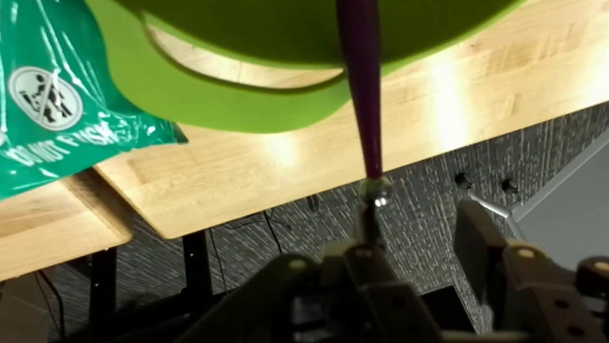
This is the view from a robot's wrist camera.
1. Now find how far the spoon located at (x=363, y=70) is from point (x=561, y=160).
2.6 meters
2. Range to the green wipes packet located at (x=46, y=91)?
0.2 meters
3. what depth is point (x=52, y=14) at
0.2 meters
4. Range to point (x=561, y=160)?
2.4 meters
